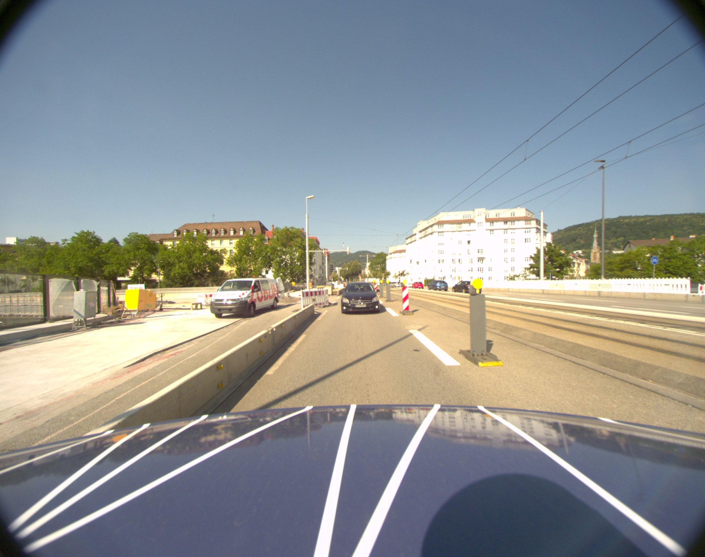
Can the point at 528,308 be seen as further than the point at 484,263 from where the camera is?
No

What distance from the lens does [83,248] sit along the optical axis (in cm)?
6642

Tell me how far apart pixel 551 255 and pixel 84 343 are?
70.8 meters

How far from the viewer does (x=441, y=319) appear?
953cm

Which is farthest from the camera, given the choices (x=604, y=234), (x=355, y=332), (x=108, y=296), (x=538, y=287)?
(x=538, y=287)

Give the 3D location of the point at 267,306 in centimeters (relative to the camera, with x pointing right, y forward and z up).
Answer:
(-501, 1429, -147)

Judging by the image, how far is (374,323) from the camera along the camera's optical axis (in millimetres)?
9399

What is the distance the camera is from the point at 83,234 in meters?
66.5

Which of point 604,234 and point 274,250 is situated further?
point 274,250

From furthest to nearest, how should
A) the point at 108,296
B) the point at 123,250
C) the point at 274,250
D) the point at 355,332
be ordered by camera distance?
the point at 123,250 > the point at 274,250 > the point at 108,296 > the point at 355,332

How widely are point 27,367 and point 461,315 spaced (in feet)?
39.5

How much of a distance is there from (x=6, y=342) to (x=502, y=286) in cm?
4057

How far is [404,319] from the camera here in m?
10.2

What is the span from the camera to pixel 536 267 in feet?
199

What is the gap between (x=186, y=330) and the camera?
383 inches

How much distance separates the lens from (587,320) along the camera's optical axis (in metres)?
7.97

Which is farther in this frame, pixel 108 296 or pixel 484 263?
pixel 484 263

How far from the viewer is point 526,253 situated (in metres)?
73.9

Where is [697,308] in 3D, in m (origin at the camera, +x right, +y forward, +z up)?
(17.33, 12.47, -1.37)

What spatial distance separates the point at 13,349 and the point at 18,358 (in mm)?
1513

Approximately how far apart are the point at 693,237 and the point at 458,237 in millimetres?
46670

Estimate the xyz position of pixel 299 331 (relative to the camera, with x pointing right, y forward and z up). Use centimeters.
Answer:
(-181, 823, -167)

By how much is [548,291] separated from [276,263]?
169ft
